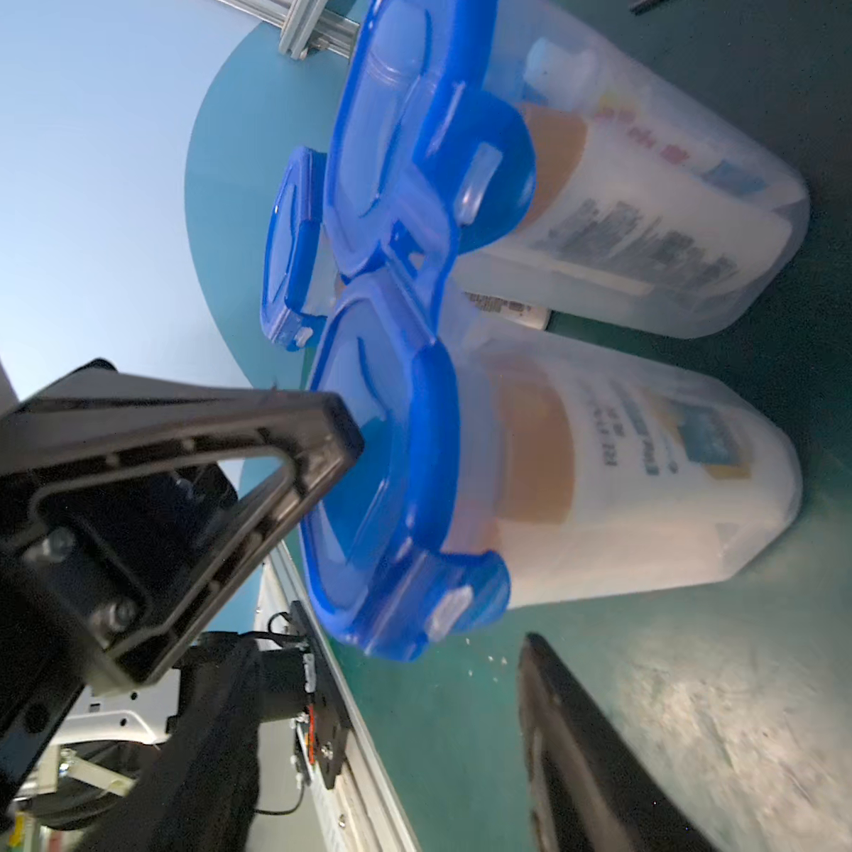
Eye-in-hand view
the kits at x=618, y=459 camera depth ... 119 millimetres
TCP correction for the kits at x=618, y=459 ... 59 millimetres right; 22 millimetres up
